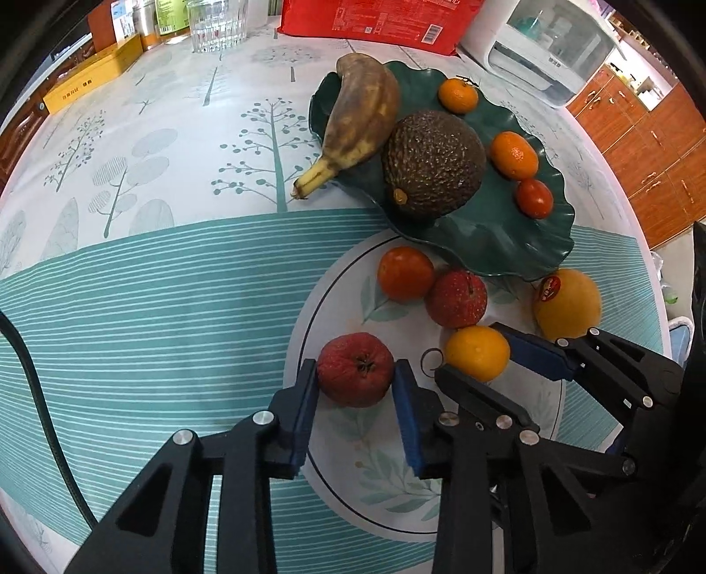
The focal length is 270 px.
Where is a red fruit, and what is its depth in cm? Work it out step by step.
Pixel: (354, 365)
Endpoints: (317, 370), (393, 370)
Span in pixels = 393 − 317 = 76 px
Real span ≈ 3.2 cm
Distance = focal length × real span / span in pixels = 270 × 3.2 / 76 = 11.4 cm
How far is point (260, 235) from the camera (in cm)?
14.4
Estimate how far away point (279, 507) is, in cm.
10.5
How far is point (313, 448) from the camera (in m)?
0.118
